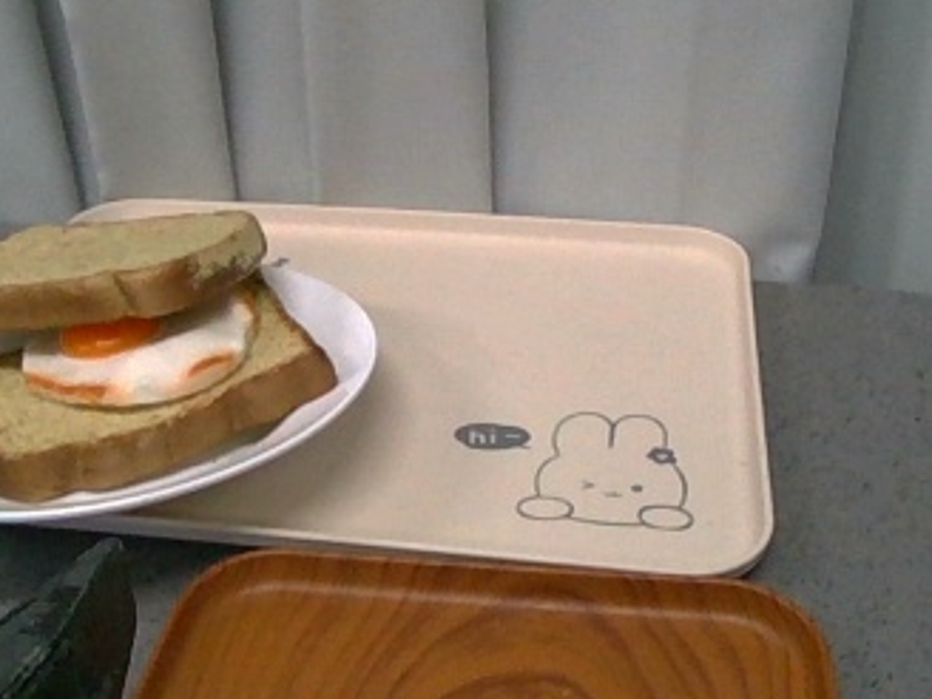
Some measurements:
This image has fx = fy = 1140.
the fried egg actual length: 8.2 centimetres.
